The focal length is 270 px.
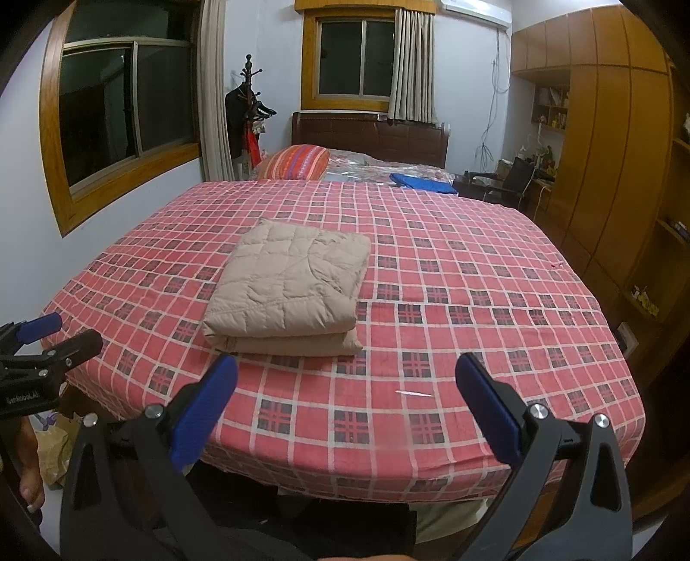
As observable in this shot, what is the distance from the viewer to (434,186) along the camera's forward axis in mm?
1849

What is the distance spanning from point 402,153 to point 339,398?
9.640 feet

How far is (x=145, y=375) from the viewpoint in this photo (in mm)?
283

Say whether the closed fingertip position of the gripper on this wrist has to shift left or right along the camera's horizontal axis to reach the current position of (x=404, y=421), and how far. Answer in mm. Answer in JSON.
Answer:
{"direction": "right", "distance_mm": 63}

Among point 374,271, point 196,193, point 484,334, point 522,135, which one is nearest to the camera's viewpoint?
point 484,334

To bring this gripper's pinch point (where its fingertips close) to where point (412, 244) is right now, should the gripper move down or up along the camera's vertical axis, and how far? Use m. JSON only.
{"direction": "up", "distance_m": 0.126}

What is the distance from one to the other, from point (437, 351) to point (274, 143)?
3.209 metres

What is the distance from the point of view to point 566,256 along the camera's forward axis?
4.970 feet

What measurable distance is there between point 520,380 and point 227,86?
290.5cm

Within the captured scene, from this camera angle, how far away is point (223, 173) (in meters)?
2.049

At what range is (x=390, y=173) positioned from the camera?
2221 mm

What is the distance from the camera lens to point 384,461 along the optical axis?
0.734ft

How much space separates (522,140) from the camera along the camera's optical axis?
2.386 meters

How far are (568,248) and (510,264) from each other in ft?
5.382

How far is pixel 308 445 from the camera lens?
0.236 m

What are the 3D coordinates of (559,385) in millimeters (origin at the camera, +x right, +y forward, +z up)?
(323, 280, -154)

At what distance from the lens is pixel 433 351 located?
34.4 cm

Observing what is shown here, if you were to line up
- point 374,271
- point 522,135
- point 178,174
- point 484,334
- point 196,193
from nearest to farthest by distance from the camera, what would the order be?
point 484,334
point 374,271
point 196,193
point 178,174
point 522,135

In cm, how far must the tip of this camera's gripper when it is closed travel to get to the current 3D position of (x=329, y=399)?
18.5

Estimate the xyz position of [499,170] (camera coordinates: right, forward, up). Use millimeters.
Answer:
(1811, 2552, 1340)

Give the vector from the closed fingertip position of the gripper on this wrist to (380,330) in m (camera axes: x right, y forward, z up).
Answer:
(0.047, 0.245, -0.031)

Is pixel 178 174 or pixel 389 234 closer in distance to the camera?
pixel 389 234

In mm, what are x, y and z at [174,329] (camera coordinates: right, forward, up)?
(-281, 360, -75)

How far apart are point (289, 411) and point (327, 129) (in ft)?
9.881

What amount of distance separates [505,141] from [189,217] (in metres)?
3.346

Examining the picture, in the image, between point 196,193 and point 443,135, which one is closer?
point 196,193

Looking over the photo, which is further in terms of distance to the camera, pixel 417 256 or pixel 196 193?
pixel 196 193
